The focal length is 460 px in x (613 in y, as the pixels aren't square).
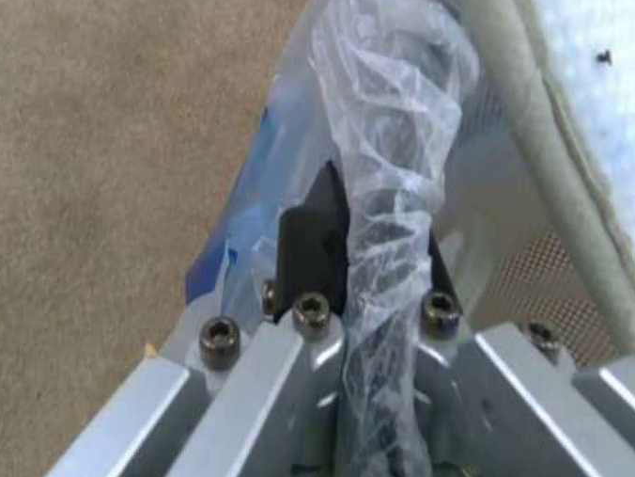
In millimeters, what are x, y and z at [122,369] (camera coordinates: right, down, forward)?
(-159, 79, 372)

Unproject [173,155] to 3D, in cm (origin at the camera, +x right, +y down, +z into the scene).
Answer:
(-14.2, -6.1, 44.3)

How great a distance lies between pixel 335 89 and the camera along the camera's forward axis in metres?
0.129

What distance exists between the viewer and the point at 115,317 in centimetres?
38.3

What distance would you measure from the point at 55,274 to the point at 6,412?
8.7cm

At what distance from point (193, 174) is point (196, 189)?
0.042ft

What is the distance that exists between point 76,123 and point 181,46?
0.126 m

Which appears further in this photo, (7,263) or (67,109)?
(67,109)

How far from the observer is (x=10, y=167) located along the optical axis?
405mm

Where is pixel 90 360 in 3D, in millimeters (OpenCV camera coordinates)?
(-184, 74, 369)

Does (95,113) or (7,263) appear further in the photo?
(95,113)

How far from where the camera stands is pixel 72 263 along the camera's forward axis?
390mm

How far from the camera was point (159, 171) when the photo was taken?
43.4cm

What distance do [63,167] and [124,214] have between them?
6.8cm

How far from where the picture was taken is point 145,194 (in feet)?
1.390

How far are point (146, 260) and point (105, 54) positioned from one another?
0.601 feet

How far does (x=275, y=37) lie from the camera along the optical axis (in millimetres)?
516

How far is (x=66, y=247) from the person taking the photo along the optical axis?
0.393 meters

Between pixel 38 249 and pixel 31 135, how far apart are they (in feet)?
0.301

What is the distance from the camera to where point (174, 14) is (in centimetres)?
49.8
